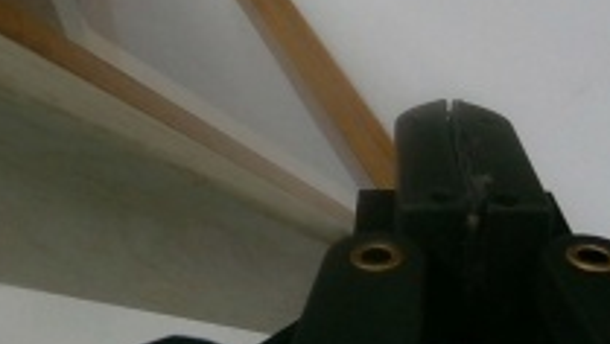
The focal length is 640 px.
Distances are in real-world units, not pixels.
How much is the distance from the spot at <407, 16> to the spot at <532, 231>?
~0.223 m
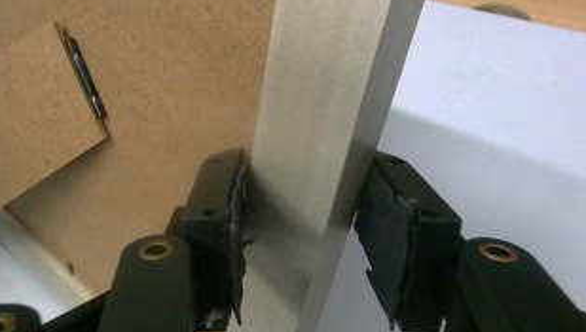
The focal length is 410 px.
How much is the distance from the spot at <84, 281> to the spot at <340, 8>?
~0.194 m
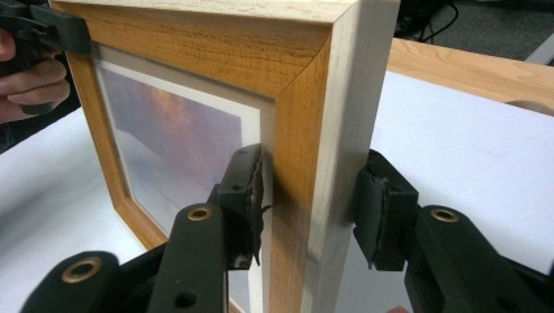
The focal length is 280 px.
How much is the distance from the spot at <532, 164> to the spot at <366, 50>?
~0.228 m
